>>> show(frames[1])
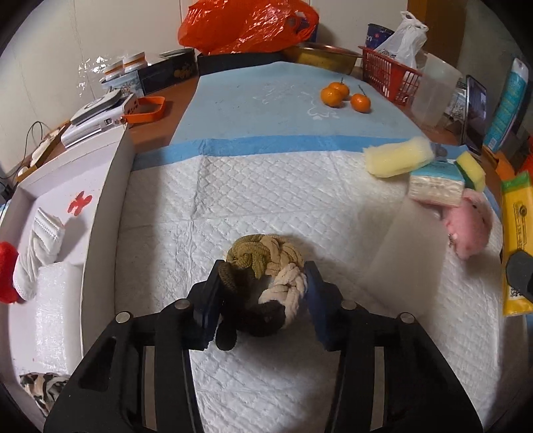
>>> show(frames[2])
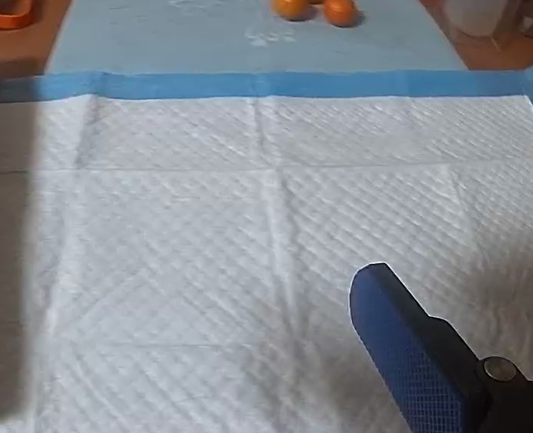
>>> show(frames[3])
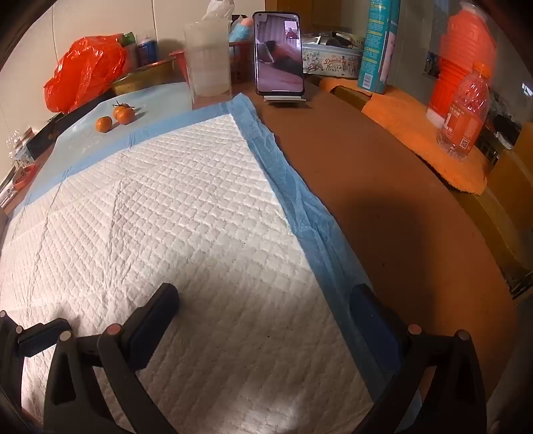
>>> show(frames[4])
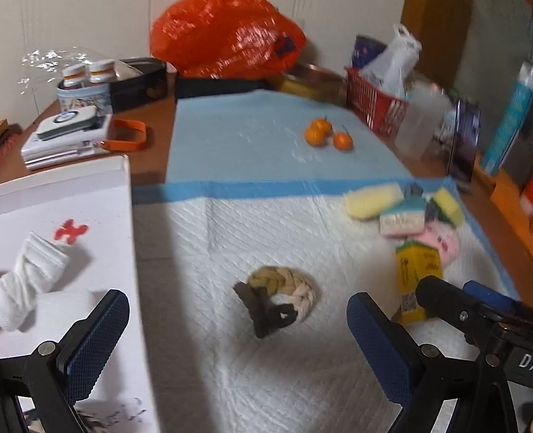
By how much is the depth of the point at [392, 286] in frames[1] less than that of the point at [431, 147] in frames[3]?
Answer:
8.8 centimeters.
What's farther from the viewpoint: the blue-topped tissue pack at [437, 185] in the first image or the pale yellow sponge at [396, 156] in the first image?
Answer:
The pale yellow sponge.
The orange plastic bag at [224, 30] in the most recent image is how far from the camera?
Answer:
40.6 centimeters.
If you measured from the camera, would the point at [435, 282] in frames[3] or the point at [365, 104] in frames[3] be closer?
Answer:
The point at [435, 282] in frames[3].
